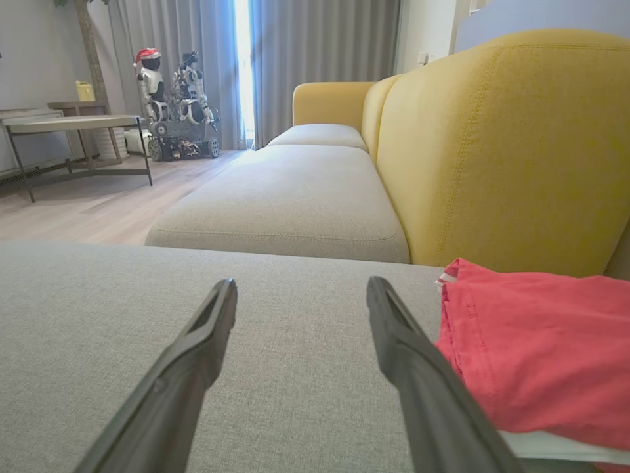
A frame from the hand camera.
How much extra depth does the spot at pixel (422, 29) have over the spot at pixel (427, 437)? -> 220.0 cm
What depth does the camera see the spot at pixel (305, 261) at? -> 45.3 cm
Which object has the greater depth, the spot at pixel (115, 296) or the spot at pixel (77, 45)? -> The spot at pixel (77, 45)
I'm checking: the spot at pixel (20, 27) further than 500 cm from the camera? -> No
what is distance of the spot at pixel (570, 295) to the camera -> 23.4 cm
